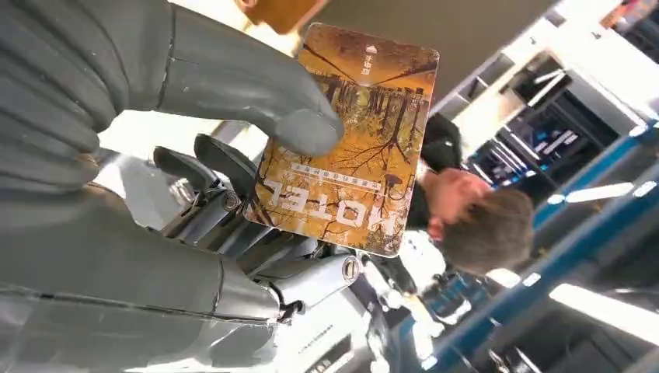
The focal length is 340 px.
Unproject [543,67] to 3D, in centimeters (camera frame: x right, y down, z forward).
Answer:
(176.8, -101.0, 275.6)

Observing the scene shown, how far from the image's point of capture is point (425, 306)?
2006 mm

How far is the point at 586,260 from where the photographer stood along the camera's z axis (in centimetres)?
338.9

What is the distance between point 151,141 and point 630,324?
2820 millimetres

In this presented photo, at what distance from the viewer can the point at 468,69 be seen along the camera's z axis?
341mm

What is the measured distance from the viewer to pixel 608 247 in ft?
10.85

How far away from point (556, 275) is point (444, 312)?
2.21 m

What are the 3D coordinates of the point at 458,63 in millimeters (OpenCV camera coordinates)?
(133, -131, 348)

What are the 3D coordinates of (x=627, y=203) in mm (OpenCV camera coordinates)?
(2983, 142, 3336)

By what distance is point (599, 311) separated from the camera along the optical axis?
238.9cm

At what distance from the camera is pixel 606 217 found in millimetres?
3354

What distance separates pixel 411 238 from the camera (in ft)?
6.63

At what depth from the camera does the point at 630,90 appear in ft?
15.51

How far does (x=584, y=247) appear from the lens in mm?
3387
